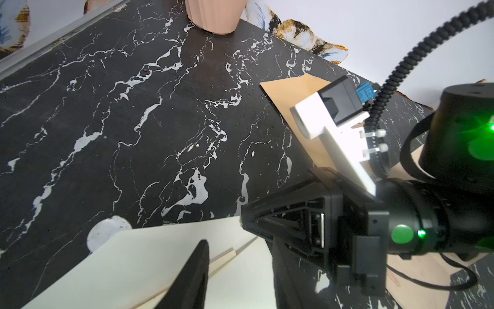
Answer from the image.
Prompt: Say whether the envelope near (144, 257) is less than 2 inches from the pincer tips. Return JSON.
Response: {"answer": false}

